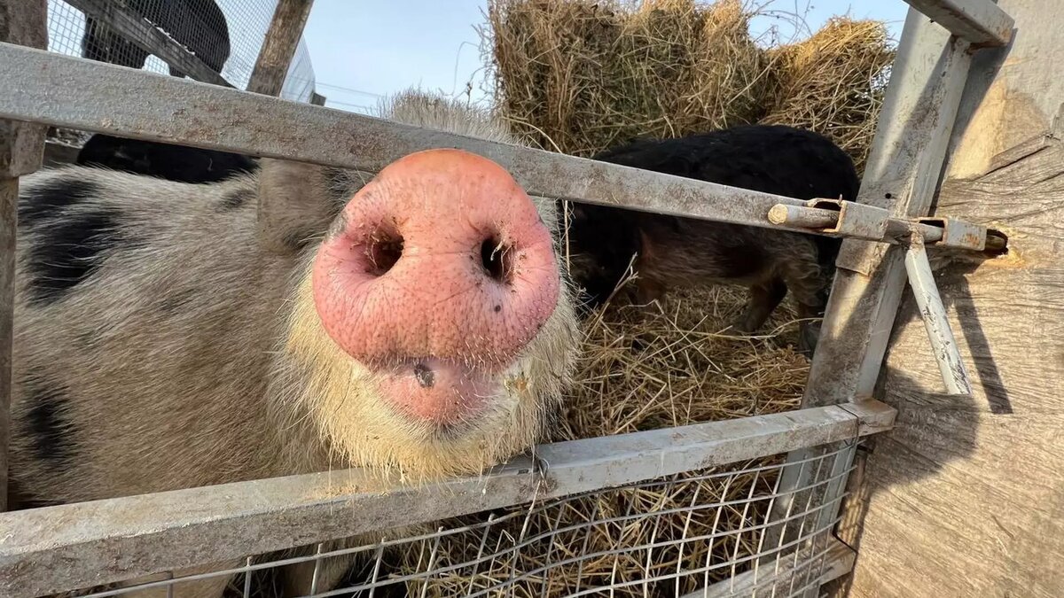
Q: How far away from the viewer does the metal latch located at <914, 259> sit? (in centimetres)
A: 63.7 centimetres
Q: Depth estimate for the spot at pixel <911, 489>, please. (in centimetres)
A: 75.2 centimetres
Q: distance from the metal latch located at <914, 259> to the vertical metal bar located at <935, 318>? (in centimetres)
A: 5.9 centimetres
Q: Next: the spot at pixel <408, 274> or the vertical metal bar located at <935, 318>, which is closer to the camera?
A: The spot at pixel <408, 274>
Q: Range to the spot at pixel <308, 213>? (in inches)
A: 25.8 inches
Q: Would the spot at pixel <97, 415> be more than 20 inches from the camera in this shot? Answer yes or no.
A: Yes
